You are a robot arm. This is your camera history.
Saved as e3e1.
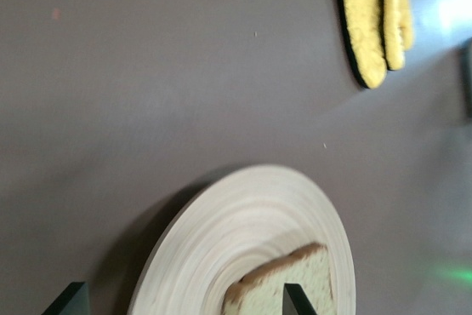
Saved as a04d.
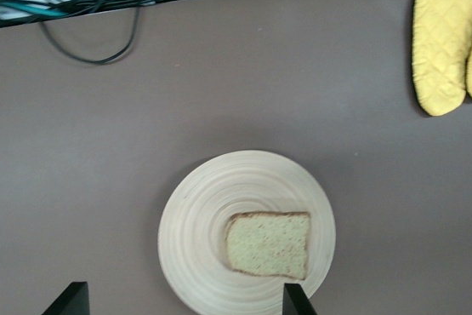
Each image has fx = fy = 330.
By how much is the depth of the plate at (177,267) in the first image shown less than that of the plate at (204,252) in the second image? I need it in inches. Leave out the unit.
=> 12.3
